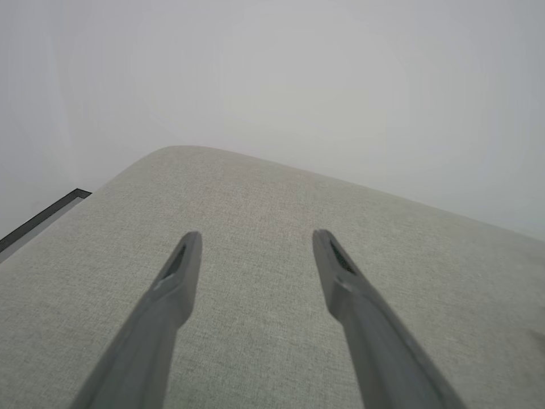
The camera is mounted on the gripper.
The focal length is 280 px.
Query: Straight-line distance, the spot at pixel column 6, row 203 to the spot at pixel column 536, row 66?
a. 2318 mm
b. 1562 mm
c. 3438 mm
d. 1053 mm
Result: d. 1053 mm
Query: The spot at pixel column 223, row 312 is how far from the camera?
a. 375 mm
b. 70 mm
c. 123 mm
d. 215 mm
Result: d. 215 mm
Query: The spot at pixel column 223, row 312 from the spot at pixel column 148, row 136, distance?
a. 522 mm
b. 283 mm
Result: a. 522 mm
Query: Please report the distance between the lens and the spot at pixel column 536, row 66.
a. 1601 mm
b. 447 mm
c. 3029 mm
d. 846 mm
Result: b. 447 mm
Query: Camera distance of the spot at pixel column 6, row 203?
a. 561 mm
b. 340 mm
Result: a. 561 mm
